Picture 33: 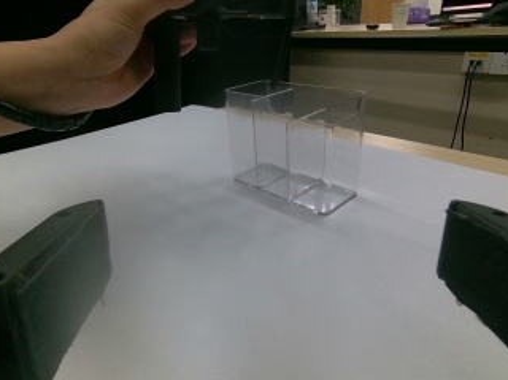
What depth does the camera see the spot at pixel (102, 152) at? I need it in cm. approximately 49.6 centimetres
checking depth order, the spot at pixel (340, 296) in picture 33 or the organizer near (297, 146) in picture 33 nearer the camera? the spot at pixel (340, 296) in picture 33
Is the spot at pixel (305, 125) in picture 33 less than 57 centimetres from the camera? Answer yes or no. yes
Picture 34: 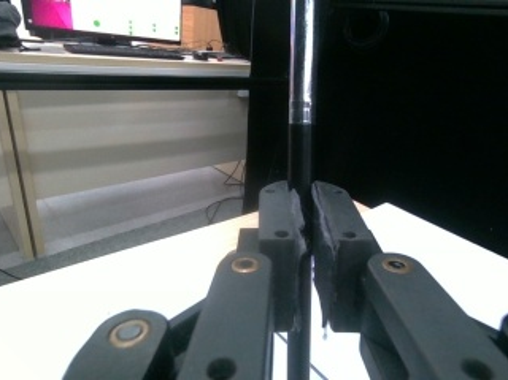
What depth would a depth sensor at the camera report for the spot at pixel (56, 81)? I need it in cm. approximately 83.2 centimetres
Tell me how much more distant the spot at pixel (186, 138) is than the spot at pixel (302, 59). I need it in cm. approximately 151.4 centimetres
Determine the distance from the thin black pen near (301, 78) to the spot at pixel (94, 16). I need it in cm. approximately 167.8 centimetres
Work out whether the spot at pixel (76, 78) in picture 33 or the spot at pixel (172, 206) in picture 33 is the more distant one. the spot at pixel (172, 206) in picture 33
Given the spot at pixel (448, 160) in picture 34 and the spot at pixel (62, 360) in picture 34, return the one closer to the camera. the spot at pixel (62, 360) in picture 34
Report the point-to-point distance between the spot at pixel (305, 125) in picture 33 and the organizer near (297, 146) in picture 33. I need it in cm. approximately 2.2 centimetres
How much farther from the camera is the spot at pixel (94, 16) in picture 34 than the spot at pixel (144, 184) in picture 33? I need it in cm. 107.0 centimetres
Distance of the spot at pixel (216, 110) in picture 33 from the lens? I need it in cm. approximately 66.8 centimetres
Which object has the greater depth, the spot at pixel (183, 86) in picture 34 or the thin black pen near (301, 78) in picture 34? the spot at pixel (183, 86) in picture 34
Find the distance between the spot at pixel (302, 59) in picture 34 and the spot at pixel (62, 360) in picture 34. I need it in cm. approximately 24.3 centimetres
